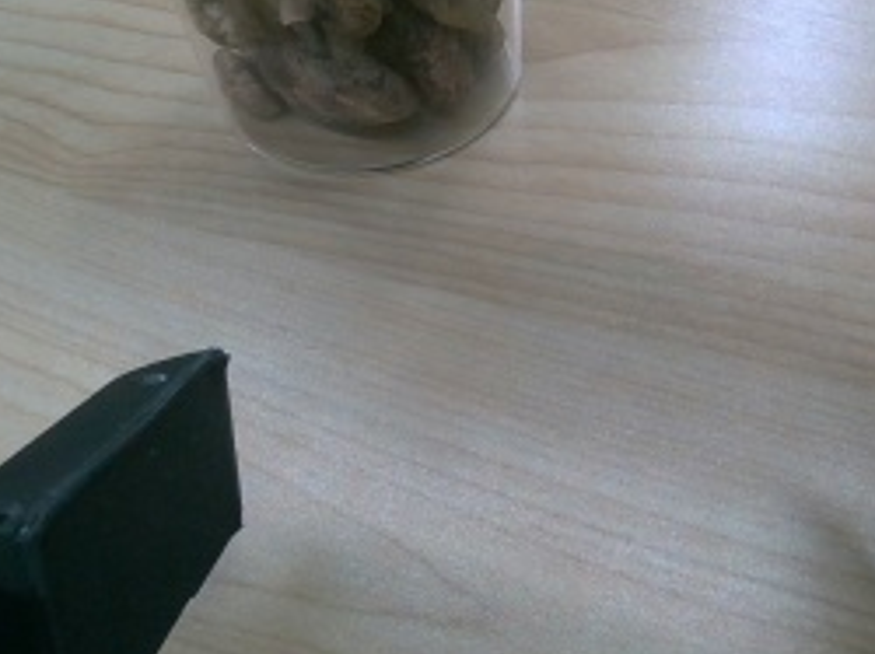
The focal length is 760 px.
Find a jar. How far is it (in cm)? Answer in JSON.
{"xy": [344, 5], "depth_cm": 12.0}
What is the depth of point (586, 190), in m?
0.14
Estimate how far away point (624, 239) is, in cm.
13.8
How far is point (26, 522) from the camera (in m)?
0.05
